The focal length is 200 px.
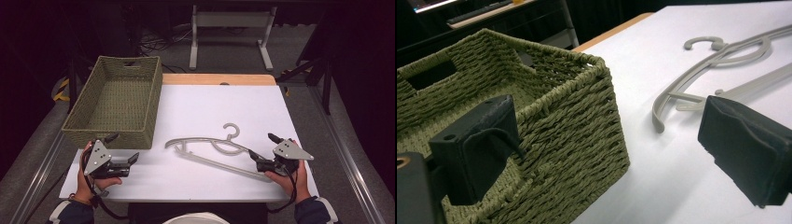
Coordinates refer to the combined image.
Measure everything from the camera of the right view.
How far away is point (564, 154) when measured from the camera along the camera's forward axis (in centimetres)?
15.2

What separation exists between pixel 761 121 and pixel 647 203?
13.4 cm

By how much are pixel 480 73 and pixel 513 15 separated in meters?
0.772

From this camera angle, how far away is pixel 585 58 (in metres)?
0.157

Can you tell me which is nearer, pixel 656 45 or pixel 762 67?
pixel 762 67

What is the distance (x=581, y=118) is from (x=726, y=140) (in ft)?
0.304

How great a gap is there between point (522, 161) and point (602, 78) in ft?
0.258

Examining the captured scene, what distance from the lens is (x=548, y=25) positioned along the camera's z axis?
174.4cm

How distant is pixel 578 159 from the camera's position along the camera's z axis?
16.3 centimetres

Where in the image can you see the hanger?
[723,60]

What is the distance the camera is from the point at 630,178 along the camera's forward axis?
0.660 ft

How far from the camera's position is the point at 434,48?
2.843ft

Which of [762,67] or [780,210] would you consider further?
[762,67]

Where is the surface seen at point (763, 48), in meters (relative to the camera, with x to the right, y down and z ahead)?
(0.277, -0.105, 0.329)

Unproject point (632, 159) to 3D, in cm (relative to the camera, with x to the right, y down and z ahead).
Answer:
(4.1, 5.1, 21.9)

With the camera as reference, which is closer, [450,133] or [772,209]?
[450,133]

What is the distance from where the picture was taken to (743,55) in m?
0.330

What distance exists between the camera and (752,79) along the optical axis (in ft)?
0.906
